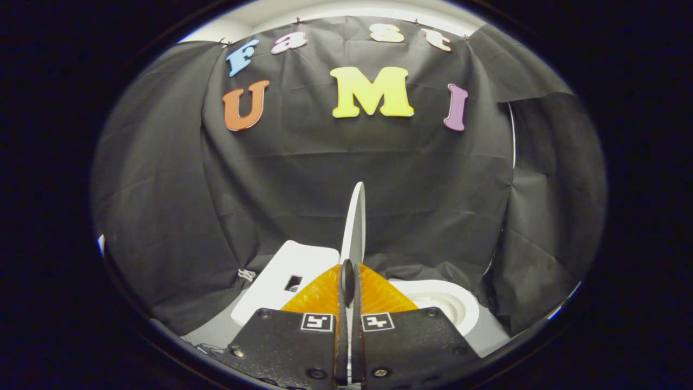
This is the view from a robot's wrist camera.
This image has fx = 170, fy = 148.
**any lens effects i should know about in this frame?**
Yes, it's a wide fisheye-style view with a dark vignette filling the corners.

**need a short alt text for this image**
Wrist-camera view of a robot gripper facing a dark cloth backdrop decorated with colorful letters.

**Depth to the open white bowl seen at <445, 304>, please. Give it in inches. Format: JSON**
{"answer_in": 18.8}

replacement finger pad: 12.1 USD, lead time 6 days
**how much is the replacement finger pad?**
12.1 USD

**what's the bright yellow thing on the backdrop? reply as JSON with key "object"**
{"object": "letter M"}

